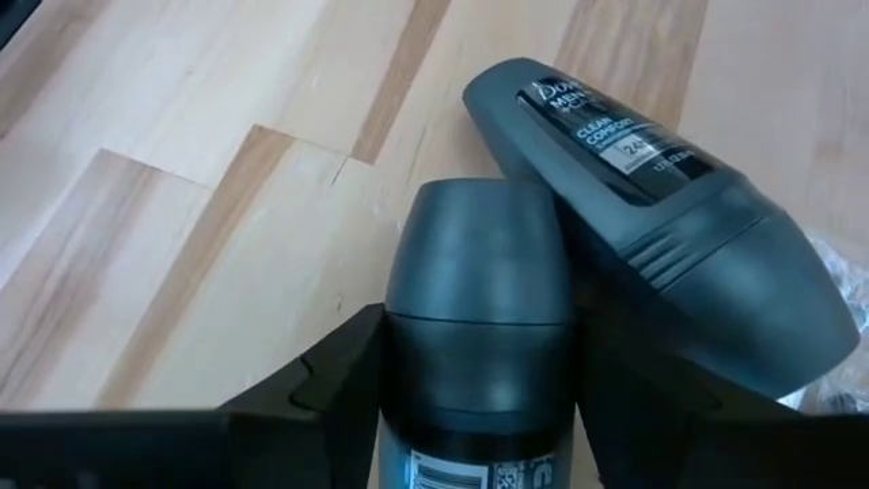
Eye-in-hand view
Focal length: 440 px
### Compute the x-y correction (end-effector frame, no approach) needed to point the gripper at the labelled stick at 638,192.
Right: 3.2 cm, then up: 3.4 cm

